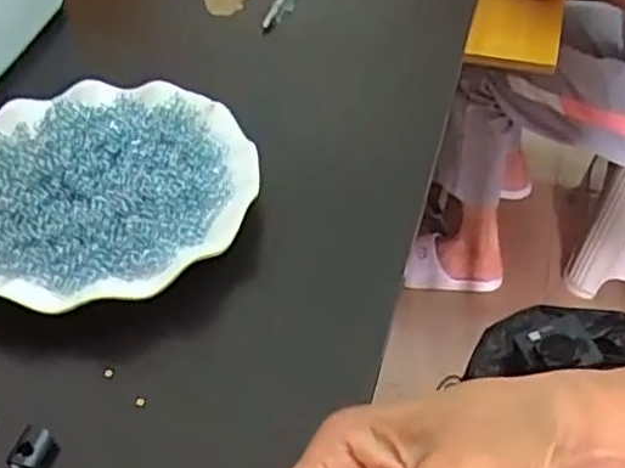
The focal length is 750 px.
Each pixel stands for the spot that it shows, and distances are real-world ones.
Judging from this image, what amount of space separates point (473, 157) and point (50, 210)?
0.892m

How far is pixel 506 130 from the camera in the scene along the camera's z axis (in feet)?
3.785

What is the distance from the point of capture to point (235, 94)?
0.826m

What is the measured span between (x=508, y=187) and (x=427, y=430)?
4.076ft

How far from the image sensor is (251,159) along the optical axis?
0.442 metres

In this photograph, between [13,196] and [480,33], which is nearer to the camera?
[13,196]

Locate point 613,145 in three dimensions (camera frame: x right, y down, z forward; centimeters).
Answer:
(43.8, -12.8, 108.8)

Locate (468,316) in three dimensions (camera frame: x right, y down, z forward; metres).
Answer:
(0.278, 0.148, 1.318)

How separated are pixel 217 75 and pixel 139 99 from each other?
0.348 meters

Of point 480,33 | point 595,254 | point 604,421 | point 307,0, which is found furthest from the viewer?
point 595,254

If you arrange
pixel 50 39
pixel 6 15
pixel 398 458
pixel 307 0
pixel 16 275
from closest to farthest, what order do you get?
pixel 398 458, pixel 16 275, pixel 6 15, pixel 50 39, pixel 307 0

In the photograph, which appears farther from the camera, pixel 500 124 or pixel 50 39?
pixel 500 124

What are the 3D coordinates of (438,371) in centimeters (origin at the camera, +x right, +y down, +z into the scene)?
(21.1, 23.0, 123.7)

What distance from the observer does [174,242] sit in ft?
1.291

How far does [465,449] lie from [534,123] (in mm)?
965

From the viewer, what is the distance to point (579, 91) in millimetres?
1090

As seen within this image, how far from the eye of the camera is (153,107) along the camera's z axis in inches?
18.17

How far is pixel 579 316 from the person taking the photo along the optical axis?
85.2 cm

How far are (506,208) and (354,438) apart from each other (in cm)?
128.1

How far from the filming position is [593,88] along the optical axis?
1.087 m

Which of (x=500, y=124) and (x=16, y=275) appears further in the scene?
(x=500, y=124)

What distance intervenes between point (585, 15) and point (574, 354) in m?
0.529

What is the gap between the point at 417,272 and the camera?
1.310m
